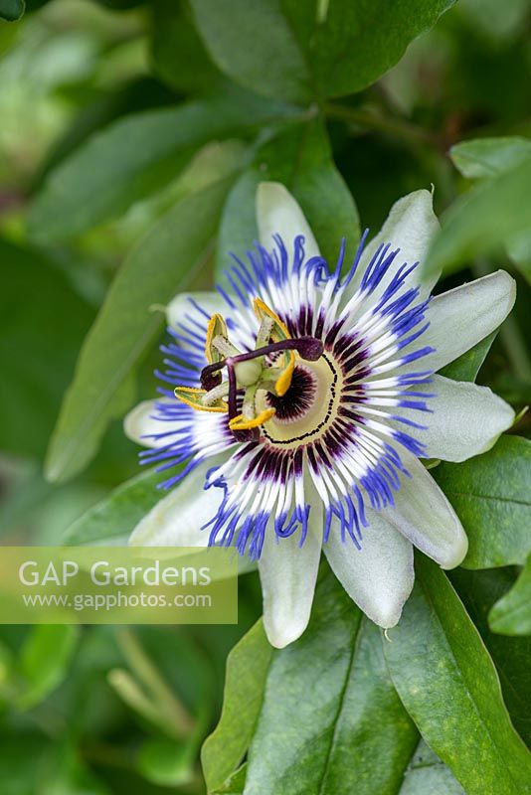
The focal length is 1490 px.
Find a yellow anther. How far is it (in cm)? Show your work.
Pixel: (197, 398)
Endpoints: (173, 391), (227, 410)
Span in the image = √((227 - 173)² + (410 - 391)²) = 57 px
Physical span ≈ 1.1 cm
Distance = focal length × physical span / span in the image = 1490 × 1.1 / 57 = 28.8 cm
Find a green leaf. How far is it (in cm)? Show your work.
Pixel: (129, 324)
Endpoints: (49, 476), (228, 178)
Span in the image = √((228 - 49)² + (476 - 178)²) = 348 px
Physical span ≈ 7.5 cm
Distance = focal length × physical span / span in the image = 1490 × 7.5 / 348 = 32.1 cm
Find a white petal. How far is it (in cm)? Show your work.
Pixel: (290, 579)
Endpoints: (276, 647), (308, 486)
Span in the image = √((308 - 276)² + (647 - 486)²) = 164 px
Physical span ≈ 2.9 cm
Distance = focal length × physical span / span in the image = 1490 × 2.9 / 164 = 26.3 cm
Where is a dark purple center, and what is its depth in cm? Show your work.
Pixel: (294, 397)
Endpoints: (277, 419), (311, 374)
Span in the image = √((311 - 277)² + (419 - 374)²) = 56 px
Physical span ≈ 1.1 cm
Distance = focal length × physical span / span in the image = 1490 × 1.1 / 56 = 29.3 cm
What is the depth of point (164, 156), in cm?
34.5
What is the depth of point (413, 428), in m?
0.26
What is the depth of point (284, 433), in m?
0.28
